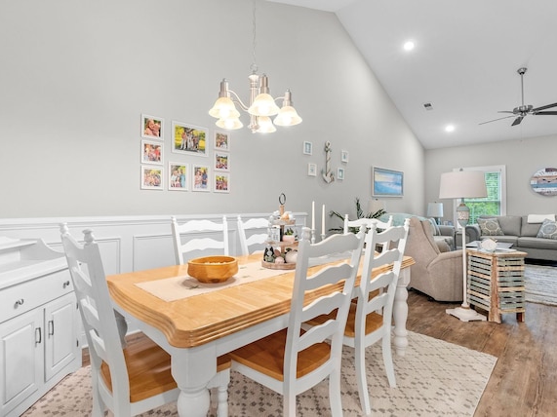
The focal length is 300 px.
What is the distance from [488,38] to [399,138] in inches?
97.4

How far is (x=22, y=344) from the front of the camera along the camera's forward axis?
153 cm

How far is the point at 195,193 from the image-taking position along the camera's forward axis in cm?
313

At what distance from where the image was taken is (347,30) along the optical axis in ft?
17.0

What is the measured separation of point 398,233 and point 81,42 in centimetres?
274

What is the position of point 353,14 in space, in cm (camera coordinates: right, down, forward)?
(119, -311, 483)

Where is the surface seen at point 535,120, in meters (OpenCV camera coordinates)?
(5.06, -1.75, 6.07)

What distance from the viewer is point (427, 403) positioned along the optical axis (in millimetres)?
1723

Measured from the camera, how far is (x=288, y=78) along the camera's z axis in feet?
13.6

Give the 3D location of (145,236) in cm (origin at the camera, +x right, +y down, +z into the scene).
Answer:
(-120, 25, 268)

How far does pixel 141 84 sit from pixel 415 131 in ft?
21.3

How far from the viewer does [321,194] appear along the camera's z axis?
4733mm

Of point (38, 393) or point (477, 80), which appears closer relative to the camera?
point (38, 393)

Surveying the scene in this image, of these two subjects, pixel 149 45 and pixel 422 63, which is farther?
pixel 422 63

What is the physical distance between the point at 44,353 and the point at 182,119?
220 centimetres

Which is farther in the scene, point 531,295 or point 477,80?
point 477,80

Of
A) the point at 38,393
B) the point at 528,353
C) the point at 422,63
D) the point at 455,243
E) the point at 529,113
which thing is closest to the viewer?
the point at 38,393

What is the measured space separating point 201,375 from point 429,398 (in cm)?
151

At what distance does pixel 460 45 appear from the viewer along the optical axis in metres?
4.75

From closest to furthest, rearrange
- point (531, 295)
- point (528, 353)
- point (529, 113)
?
point (528, 353), point (531, 295), point (529, 113)

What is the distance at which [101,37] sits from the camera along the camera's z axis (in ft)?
8.04

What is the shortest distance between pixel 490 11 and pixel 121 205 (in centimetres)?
529

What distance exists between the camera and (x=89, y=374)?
195 cm
